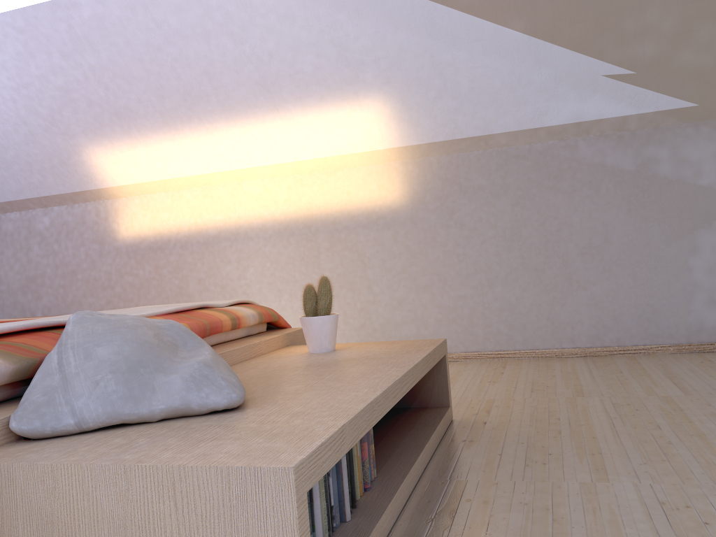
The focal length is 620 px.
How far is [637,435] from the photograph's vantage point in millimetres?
1947

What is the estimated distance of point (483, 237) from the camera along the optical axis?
3.66 m

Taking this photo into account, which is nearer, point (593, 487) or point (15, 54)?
point (593, 487)

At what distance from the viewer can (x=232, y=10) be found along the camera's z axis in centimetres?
329

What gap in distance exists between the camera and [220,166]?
13.3 ft

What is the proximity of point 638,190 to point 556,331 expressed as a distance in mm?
903

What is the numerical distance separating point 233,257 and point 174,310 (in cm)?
201

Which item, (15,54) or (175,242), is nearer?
(15,54)

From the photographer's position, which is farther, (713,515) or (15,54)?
(15,54)

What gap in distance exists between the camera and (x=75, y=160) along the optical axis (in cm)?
420

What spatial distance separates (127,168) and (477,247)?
2384 mm

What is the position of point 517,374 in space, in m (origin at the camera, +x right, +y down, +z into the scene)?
(0.80, 0.54, 3.13)

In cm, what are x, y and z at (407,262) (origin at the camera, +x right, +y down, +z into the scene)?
(31, -4, 380)

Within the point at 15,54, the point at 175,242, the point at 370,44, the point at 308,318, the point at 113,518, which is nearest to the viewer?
the point at 113,518

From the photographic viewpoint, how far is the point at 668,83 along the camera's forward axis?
321 cm

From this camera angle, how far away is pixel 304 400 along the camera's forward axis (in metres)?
1.39

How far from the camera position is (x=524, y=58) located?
10.6 ft

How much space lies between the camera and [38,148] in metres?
4.18

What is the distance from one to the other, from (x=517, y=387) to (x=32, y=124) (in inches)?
135

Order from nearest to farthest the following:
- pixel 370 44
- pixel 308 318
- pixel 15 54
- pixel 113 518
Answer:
pixel 113 518
pixel 308 318
pixel 370 44
pixel 15 54

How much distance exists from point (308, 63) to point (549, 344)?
2.09 m

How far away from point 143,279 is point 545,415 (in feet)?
9.98

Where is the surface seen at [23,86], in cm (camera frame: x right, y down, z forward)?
(-207, -113, 384)
